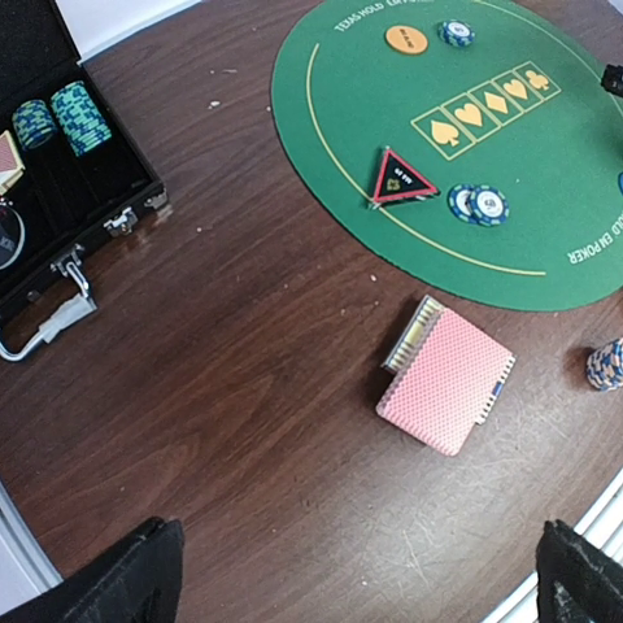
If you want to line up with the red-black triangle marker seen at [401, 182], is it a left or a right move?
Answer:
Right.
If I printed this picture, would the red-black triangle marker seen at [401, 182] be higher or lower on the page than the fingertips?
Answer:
Higher.
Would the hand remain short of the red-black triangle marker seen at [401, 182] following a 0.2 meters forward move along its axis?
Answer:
Yes.
